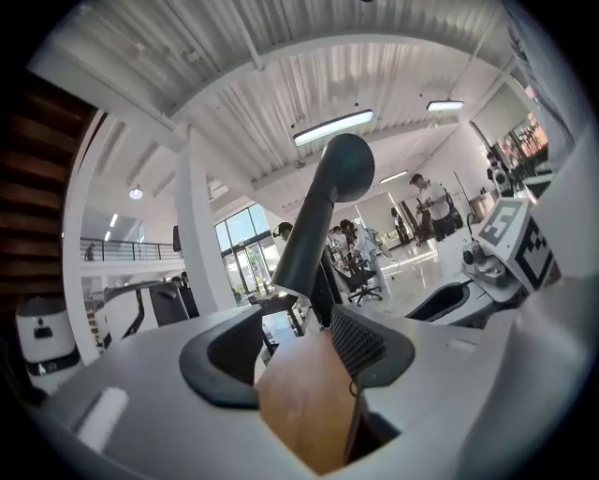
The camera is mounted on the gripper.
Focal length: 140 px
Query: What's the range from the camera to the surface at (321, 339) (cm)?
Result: 61.9 cm
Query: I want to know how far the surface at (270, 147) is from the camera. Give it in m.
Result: 2.018 m
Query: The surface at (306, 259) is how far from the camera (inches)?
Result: 5.7 in
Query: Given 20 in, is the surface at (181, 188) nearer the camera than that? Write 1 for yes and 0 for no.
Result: 0
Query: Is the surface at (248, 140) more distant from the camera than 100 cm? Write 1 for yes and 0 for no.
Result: 1
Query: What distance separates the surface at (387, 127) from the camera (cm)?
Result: 223.5 cm
